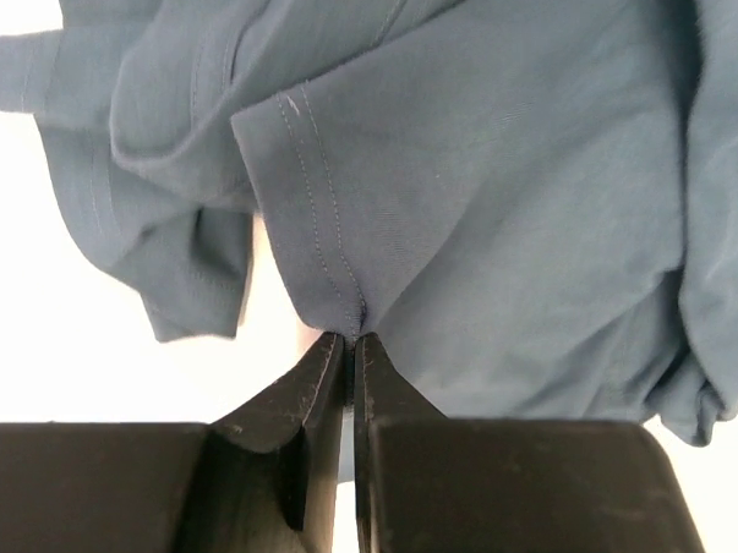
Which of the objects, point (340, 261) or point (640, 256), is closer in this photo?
point (340, 261)

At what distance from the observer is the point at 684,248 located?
159mm

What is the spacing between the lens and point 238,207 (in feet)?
0.494

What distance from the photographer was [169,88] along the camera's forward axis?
12.2 cm

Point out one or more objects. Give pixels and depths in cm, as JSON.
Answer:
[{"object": "stitched hem", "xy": [320, 217], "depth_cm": 13.0}, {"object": "cloth", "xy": [497, 169], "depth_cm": 14.8}]

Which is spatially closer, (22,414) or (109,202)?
(109,202)

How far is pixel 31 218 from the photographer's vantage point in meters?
0.163

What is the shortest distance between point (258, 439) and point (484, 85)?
0.360 ft

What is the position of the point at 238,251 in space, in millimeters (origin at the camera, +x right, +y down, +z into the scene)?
(-46, -9, 170)

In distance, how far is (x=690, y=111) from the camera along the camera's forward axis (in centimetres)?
13.6

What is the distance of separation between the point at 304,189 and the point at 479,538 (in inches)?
4.24

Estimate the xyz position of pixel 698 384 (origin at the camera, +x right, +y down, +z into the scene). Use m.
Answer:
(0.134, 0.044, 0.191)

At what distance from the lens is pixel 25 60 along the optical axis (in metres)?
0.132

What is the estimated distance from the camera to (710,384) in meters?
0.191

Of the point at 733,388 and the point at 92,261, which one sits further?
the point at 733,388

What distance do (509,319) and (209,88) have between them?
0.126 m

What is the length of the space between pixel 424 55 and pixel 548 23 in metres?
0.038

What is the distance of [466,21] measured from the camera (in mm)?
124
